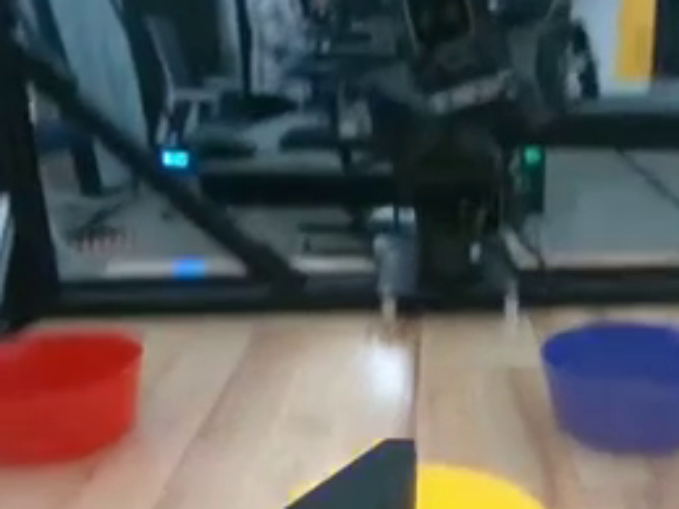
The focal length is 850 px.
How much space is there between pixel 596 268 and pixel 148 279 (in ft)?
1.389

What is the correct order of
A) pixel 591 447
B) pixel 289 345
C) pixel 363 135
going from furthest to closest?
pixel 289 345 → pixel 363 135 → pixel 591 447

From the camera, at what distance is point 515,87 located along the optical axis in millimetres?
560

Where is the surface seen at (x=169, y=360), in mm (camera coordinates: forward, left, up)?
(677, 126, -82)

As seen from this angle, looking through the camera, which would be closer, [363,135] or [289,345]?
[363,135]

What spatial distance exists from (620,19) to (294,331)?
64.0cm

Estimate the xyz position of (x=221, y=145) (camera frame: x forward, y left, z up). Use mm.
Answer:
(1274, 159, 151)

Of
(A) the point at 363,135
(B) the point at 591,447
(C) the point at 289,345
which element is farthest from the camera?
(C) the point at 289,345

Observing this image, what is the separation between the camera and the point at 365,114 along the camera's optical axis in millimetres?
587

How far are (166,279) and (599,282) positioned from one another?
1.307ft

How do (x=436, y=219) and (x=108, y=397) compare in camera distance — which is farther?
(x=436, y=219)

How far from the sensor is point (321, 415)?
56.4 cm

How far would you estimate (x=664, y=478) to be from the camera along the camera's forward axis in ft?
1.484

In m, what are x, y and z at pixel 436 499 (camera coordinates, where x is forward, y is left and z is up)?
(0.385, -0.045, -0.113)

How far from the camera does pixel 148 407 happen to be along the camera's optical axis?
597 mm

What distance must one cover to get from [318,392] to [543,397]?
0.157 meters

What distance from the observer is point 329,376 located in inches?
24.68

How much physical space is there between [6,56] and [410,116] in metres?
0.355

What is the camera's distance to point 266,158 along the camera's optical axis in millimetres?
1204

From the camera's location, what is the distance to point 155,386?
632mm

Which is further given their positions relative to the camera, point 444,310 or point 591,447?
point 444,310

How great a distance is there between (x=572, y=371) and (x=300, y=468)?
0.187 m

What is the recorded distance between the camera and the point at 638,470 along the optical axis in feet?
1.514
